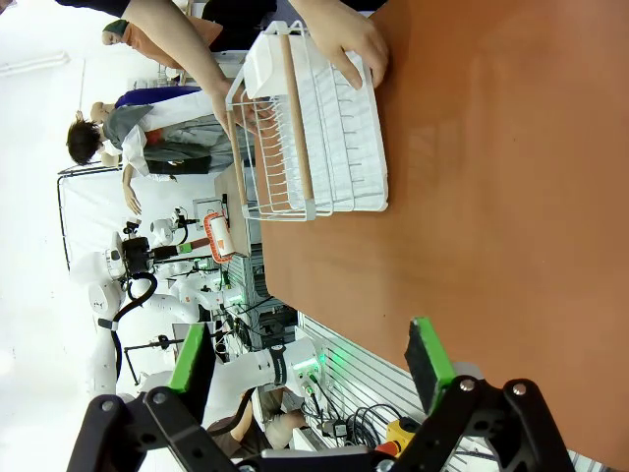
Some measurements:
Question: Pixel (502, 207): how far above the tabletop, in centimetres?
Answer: 0.0

